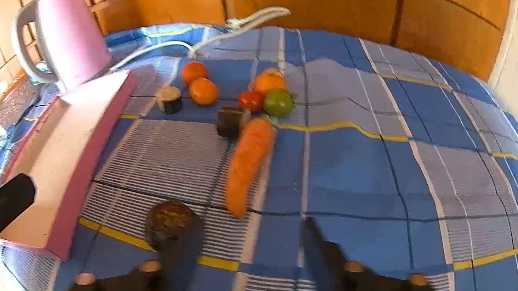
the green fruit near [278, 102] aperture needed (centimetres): 3.5
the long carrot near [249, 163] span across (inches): 1.0
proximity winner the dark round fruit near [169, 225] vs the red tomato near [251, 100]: dark round fruit
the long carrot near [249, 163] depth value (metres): 0.194
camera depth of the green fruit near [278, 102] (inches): 9.8
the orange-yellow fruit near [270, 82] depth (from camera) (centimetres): 26.7
